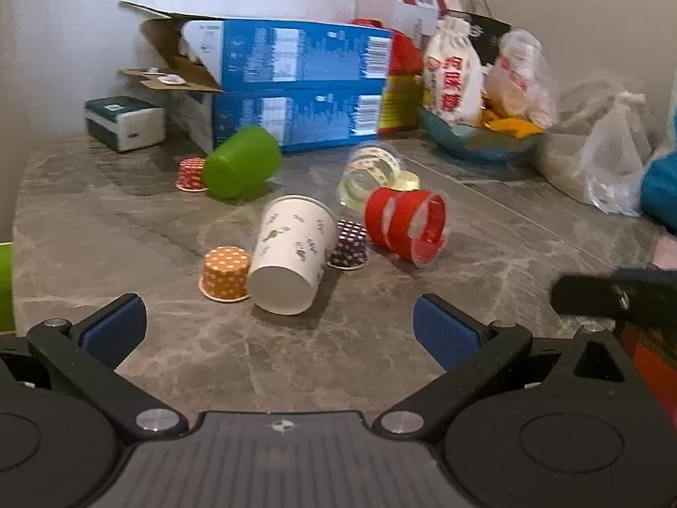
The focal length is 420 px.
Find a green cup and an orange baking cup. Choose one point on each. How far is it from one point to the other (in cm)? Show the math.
Green cup: pixel (246, 160), depth ≈ 49.0 cm
Orange baking cup: pixel (224, 270), depth ≈ 32.7 cm
Gap in the image plane ≈ 10.3 cm
Depth gap = 49.0 − 32.7 = 16.3 cm
Straight-line distance = √(gap in the image plane² + depth gap²) = √(10.3² + 16.3²) = 19.3 cm
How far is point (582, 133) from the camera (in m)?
0.608
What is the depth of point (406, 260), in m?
0.401
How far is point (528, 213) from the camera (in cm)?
51.1
